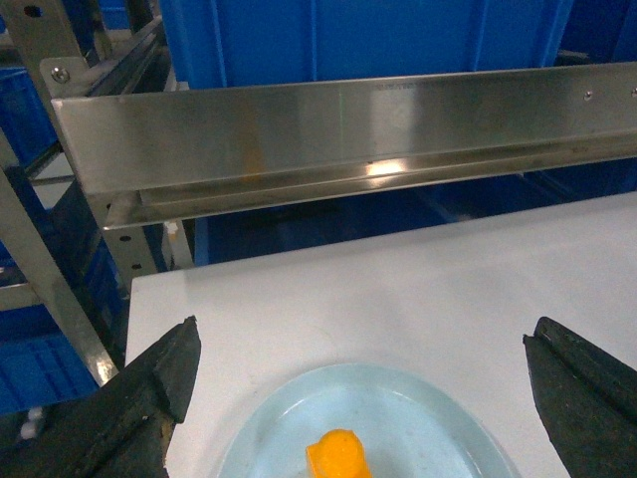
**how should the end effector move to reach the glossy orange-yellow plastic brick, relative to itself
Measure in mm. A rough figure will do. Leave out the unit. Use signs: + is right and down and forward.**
-3, +137, +52

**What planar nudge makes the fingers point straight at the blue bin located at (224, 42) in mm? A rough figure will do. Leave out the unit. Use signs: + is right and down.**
-79, -52

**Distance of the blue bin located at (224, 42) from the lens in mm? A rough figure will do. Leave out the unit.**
279

